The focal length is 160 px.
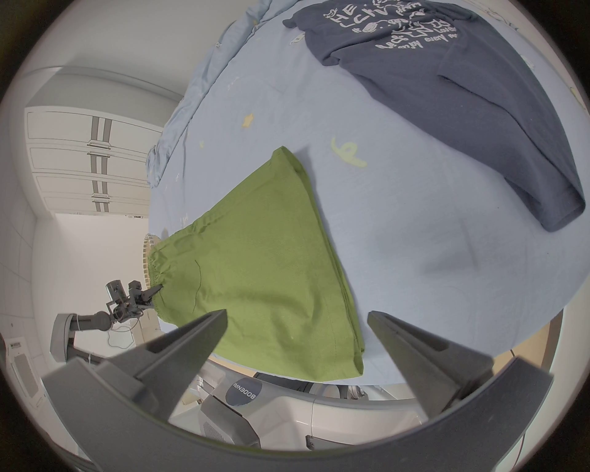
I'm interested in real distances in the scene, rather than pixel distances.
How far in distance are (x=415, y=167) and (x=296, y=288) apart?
0.172m

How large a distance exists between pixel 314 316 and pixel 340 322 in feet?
0.094

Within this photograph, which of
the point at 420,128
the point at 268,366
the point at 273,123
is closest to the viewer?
the point at 420,128

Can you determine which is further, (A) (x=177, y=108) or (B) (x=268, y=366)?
(A) (x=177, y=108)

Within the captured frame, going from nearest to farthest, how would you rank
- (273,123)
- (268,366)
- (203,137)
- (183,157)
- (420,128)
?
(420,128) < (268,366) < (273,123) < (203,137) < (183,157)

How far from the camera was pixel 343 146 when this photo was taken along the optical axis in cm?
15.7

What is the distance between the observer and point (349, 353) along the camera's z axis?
0.444ft

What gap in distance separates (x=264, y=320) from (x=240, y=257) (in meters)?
0.096

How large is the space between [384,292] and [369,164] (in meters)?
0.124

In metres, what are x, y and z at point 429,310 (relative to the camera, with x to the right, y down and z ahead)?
(0.119, 0.065, 0.106)

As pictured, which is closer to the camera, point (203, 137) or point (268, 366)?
point (268, 366)

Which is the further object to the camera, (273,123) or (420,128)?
(273,123)

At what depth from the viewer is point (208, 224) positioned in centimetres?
28.6

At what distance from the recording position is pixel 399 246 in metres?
0.125

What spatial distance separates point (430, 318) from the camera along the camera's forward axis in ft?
0.342

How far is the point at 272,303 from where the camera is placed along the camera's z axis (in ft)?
0.626

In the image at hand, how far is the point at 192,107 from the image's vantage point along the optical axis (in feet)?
1.659

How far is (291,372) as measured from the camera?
172 millimetres

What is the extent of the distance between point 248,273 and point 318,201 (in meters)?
0.138

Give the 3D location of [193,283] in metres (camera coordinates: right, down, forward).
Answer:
(-0.228, 0.107, 0.313)

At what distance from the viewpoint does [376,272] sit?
137 millimetres

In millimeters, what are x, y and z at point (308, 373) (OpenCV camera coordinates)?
(16, 168, 157)

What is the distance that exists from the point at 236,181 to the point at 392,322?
0.288 m
